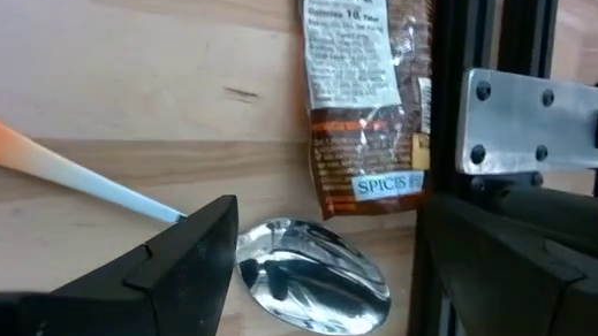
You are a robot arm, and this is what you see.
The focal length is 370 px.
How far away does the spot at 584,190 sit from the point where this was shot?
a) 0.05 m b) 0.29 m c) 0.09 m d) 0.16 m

b)

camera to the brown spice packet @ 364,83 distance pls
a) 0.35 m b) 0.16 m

b)

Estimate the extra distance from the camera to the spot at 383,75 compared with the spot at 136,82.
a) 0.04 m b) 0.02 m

a)

